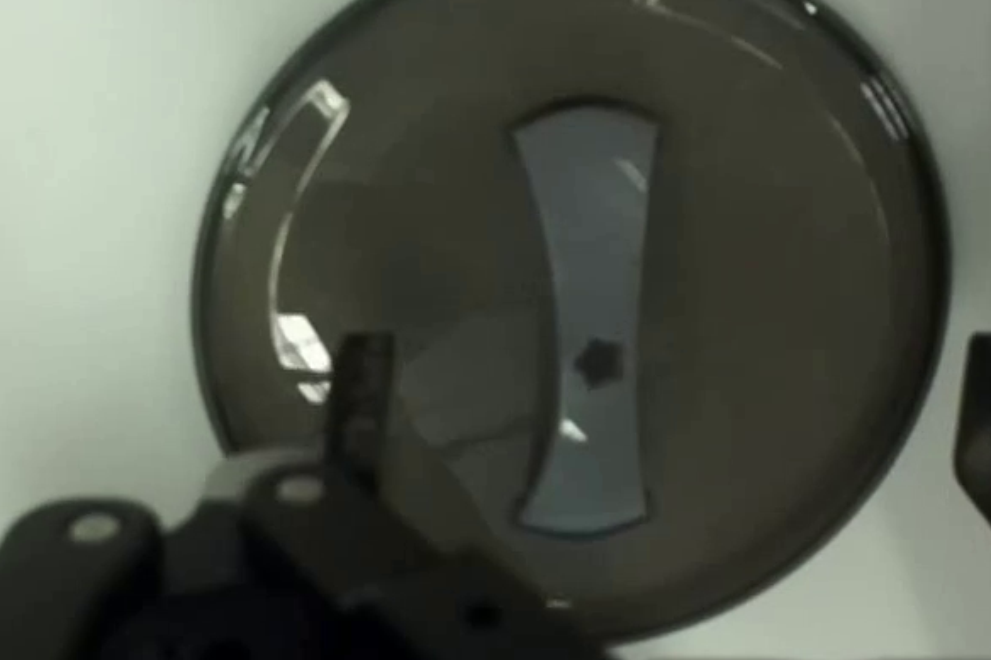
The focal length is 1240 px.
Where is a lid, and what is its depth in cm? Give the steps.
Position in the image: (579, 162)
Opposite edges: (268, 93), (912, 418)
Span in pixels = √((912 - 268)² + (418 - 93)²) = 721 px
Physical span ≈ 10.9 cm
Distance from the camera = focal length · physical span / span in pixels = 1240 · 10.9 / 721 = 18.7 cm
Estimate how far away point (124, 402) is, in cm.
18.5
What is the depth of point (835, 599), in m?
0.203
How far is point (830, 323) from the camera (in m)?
0.186
